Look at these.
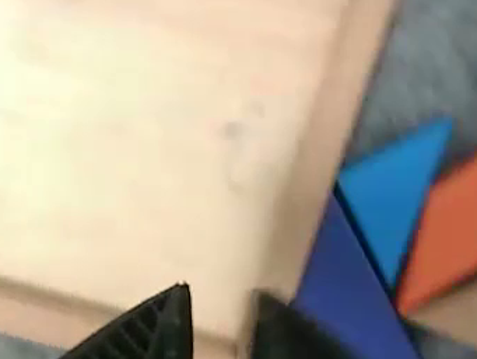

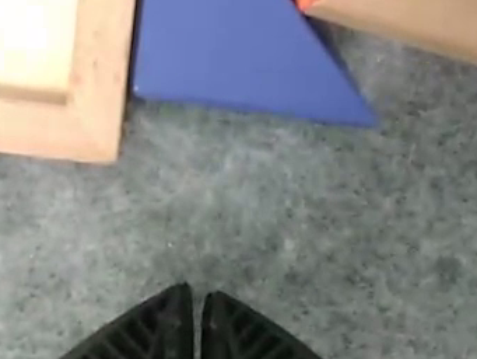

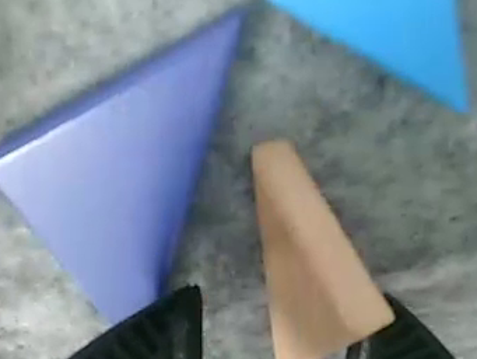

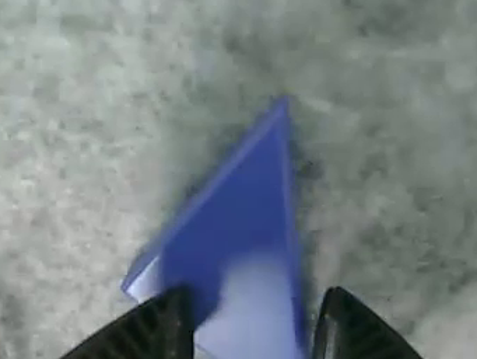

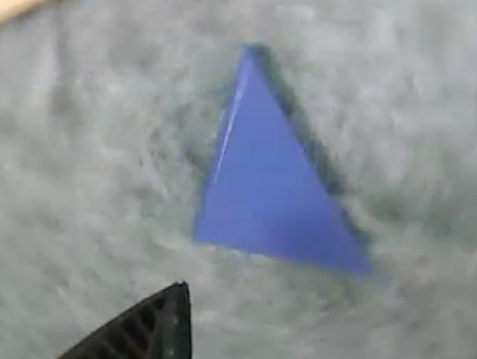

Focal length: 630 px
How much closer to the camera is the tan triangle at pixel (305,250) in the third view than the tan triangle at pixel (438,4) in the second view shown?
24mm.
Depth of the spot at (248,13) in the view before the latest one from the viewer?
109mm.
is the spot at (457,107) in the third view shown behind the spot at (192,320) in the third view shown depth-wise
Nope.
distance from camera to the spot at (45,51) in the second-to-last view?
113mm.
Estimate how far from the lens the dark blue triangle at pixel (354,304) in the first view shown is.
174mm.
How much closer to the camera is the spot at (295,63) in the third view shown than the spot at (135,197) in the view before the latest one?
22mm.
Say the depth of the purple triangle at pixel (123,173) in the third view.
102mm.
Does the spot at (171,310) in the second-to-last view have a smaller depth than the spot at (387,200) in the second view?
Yep.
